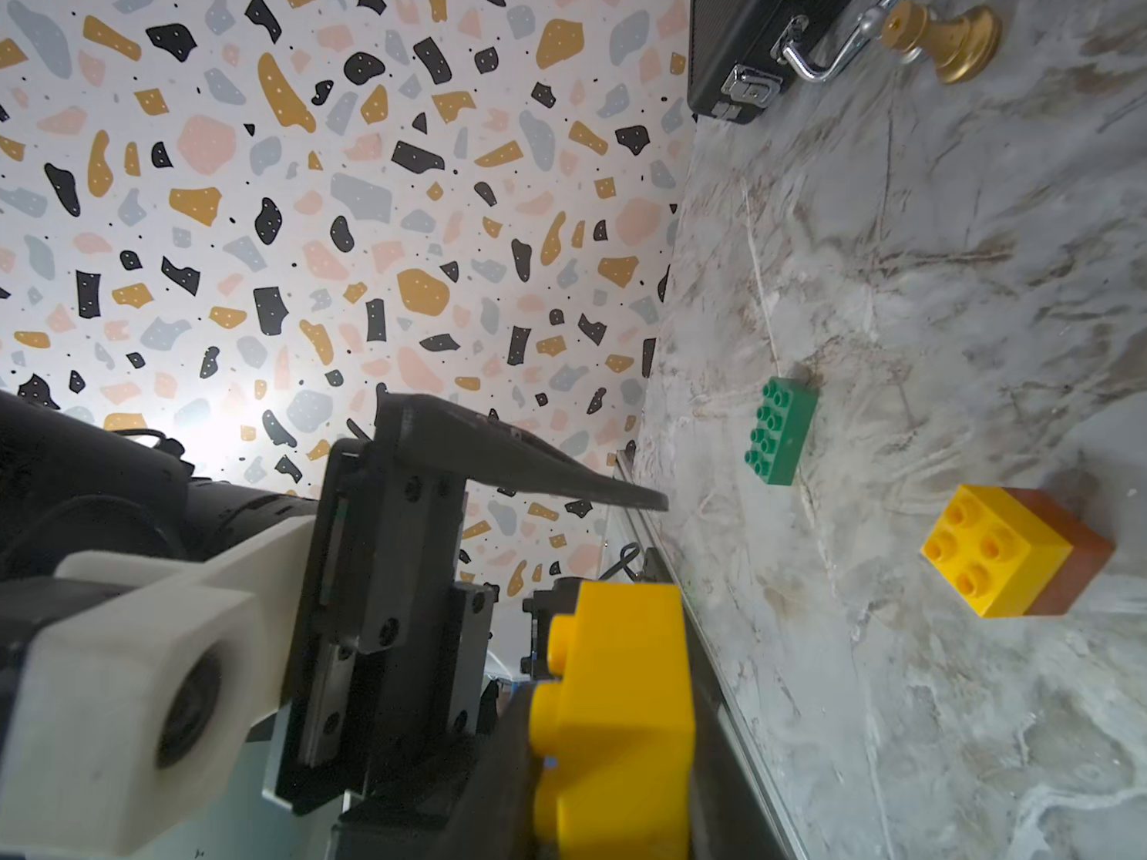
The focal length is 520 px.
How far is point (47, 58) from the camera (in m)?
0.524
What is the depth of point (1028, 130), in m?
0.217
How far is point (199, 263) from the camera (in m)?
0.612
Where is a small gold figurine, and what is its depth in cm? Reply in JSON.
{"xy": [939, 40], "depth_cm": 23.5}
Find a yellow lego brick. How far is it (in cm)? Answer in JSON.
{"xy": [621, 725], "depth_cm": 6.9}
